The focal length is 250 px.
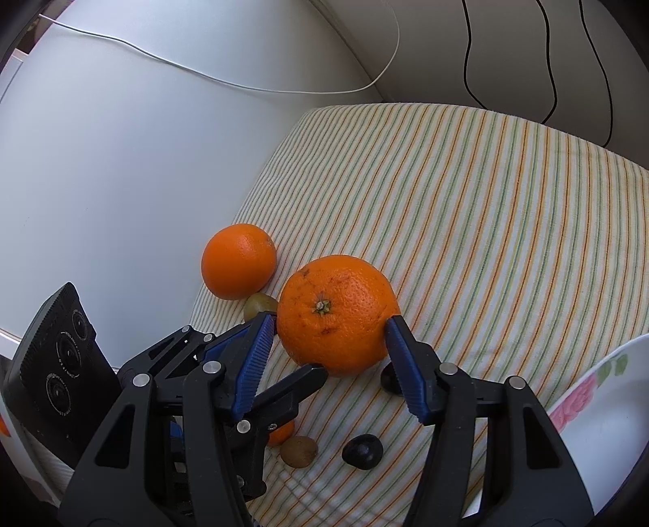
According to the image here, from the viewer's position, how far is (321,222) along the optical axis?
0.630ft

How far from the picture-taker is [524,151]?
112mm

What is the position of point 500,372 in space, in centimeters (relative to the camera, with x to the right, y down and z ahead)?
(8.5, 5.6, 8.9)

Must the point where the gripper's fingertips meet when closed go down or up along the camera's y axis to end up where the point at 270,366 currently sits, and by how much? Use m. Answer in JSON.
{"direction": "down", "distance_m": 0.045}

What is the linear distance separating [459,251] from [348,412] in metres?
0.112

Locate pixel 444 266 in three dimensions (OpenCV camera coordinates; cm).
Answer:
(6.5, 0.5, 12.7)

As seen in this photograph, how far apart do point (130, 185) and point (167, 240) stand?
81 mm

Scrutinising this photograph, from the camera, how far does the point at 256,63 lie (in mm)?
233

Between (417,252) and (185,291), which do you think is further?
(185,291)

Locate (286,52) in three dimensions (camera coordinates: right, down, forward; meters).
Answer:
(-0.053, -0.275, 0.248)

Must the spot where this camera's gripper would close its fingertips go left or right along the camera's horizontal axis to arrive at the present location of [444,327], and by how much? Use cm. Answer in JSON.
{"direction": "right", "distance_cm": 6.1}

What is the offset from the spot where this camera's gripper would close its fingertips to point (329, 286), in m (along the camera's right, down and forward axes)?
(0.001, -0.023, -0.011)

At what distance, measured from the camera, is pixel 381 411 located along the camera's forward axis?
0.382 feet

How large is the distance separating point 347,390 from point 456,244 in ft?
0.346

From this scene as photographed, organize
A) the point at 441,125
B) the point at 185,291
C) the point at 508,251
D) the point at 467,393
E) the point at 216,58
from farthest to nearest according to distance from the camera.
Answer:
the point at 185,291, the point at 216,58, the point at 441,125, the point at 508,251, the point at 467,393

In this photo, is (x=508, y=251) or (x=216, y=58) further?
(x=216, y=58)

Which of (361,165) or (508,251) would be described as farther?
(361,165)

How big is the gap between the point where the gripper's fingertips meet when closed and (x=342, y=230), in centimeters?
7.4

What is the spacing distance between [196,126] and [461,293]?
29.5 centimetres

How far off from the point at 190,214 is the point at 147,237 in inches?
2.41

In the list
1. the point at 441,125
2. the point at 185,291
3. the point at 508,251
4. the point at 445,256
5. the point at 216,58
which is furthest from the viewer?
the point at 185,291

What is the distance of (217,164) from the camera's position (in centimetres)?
26.3

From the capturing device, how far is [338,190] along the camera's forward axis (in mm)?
194

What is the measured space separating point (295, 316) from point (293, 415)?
0.049 metres

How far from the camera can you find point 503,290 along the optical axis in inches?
4.04

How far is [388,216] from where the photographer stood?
0.522 feet

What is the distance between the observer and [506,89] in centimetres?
19.0
